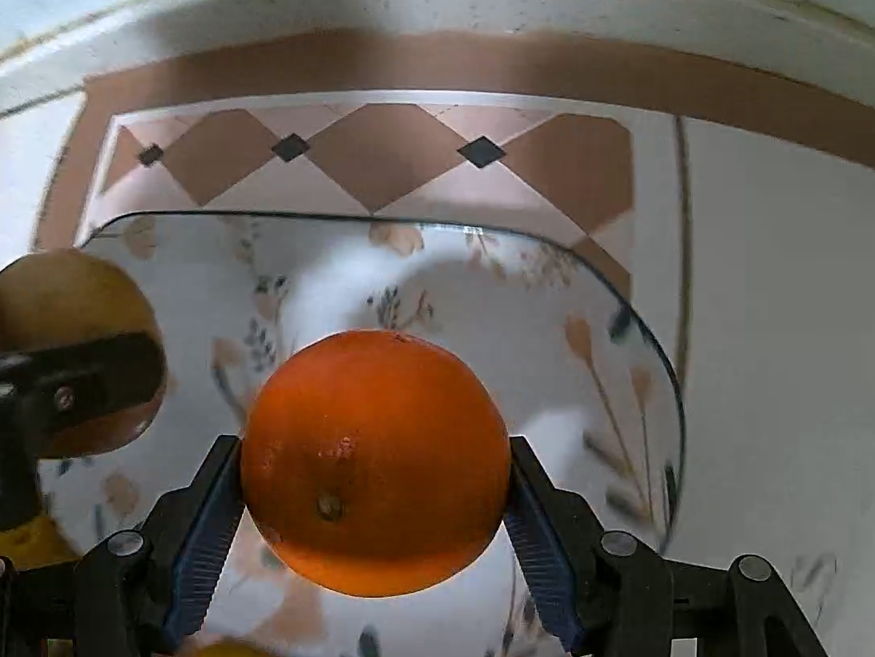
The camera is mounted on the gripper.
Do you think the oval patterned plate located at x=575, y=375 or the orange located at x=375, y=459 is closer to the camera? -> The orange
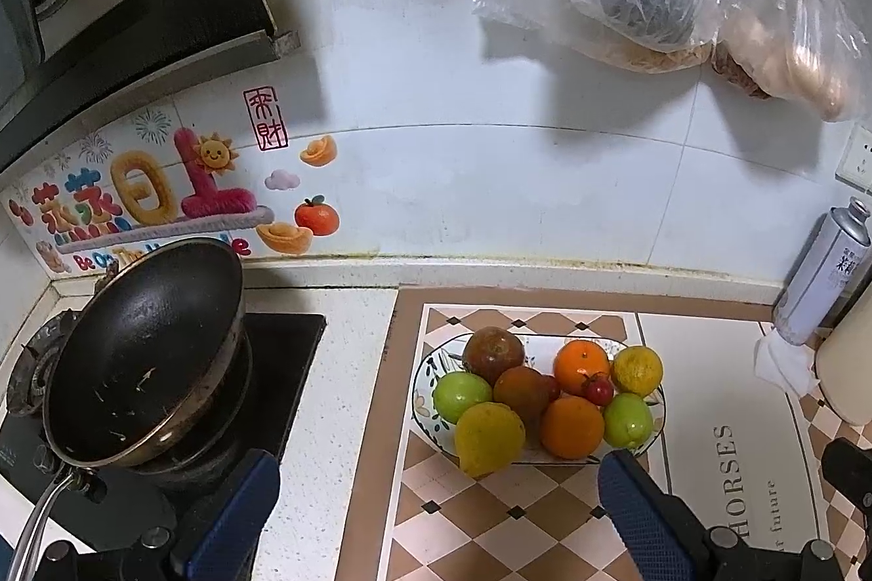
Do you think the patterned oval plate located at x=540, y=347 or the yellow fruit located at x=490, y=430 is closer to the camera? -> The yellow fruit
